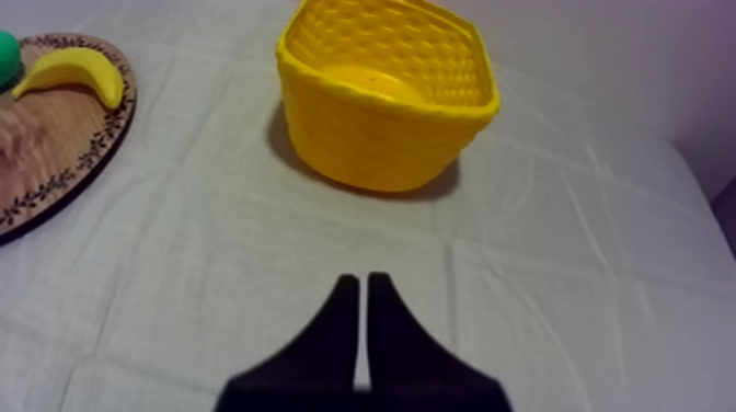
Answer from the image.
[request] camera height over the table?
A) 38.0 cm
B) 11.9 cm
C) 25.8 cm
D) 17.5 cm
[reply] C
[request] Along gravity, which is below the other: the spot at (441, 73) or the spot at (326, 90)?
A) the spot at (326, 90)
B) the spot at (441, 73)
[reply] B
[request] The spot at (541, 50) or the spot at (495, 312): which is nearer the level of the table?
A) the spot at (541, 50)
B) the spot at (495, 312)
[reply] B
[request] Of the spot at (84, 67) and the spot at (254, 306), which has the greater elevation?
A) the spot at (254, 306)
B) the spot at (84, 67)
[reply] B
